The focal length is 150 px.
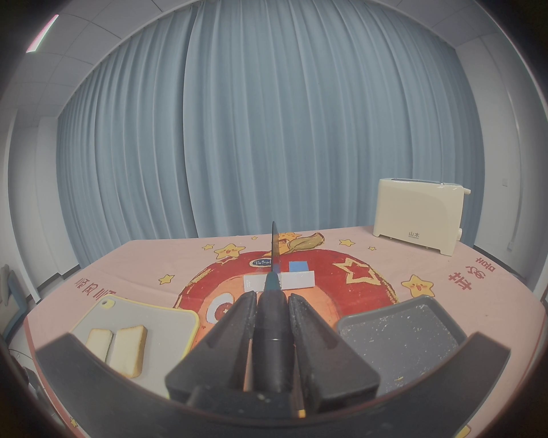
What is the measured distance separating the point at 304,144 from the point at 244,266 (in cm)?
79.2

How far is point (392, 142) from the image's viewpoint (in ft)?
2.503

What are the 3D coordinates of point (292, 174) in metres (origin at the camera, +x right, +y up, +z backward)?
(0.109, 0.269, -0.881)

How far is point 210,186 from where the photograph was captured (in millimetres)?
917

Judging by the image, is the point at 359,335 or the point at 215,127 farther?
the point at 215,127

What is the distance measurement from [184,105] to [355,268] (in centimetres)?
120.6

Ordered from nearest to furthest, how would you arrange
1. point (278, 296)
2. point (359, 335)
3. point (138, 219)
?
point (278, 296), point (359, 335), point (138, 219)

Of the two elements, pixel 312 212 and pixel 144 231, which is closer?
pixel 312 212

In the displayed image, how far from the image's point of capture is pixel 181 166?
86.0 cm

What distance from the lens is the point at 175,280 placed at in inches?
10.32

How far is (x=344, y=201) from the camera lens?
90.3cm

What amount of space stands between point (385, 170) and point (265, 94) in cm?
92.6

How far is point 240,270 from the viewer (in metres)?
0.295

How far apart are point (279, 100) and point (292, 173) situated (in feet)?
1.497

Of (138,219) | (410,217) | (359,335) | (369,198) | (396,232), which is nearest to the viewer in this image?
(359,335)

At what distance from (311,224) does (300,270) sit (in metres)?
0.717

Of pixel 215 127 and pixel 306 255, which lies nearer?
pixel 306 255

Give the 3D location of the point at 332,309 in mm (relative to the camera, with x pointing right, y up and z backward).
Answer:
(81, -127, -181)

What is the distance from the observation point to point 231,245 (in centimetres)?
41.3

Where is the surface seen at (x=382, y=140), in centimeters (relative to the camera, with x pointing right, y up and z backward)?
(71.4, 52.0, -76.9)

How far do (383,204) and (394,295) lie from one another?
248 millimetres

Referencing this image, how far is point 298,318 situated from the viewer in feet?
0.212

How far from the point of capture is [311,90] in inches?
27.78
